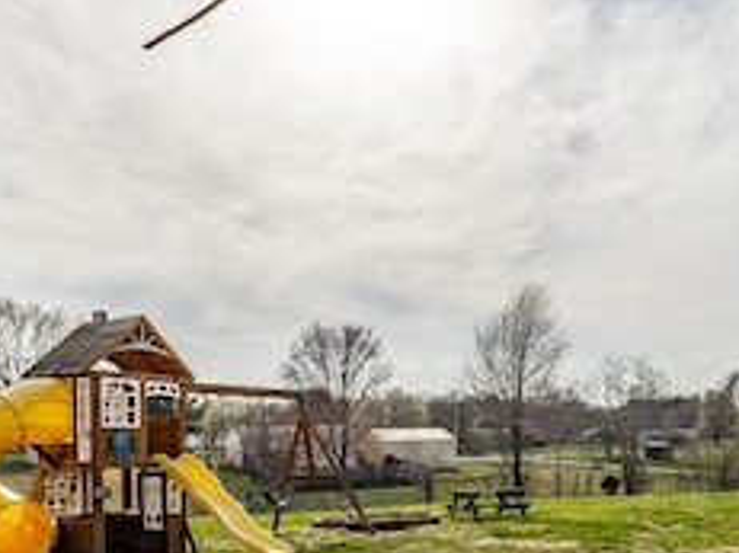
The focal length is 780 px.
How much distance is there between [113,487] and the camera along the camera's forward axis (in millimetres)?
13098

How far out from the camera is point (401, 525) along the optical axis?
1554 cm

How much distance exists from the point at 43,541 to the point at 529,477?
29.0m

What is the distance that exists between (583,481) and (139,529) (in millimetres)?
27991

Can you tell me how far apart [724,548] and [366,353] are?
132 feet

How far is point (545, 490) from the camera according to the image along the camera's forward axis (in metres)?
35.9

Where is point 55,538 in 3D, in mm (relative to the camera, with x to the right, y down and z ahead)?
(-4215, 3886, 12401)

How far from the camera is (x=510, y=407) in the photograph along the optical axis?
37064 millimetres

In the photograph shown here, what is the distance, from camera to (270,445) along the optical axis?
52672mm

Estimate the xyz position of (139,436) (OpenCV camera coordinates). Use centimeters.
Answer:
(-327, 260, 1323)

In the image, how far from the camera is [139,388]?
13.5 meters

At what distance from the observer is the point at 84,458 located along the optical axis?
12.6 meters

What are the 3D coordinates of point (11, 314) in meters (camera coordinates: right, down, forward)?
(-14.97, 2.47, 41.60)

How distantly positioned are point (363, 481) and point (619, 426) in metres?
14.1

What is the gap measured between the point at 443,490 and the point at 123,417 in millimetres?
24863

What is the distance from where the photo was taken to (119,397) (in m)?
13.1

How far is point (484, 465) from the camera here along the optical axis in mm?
54176
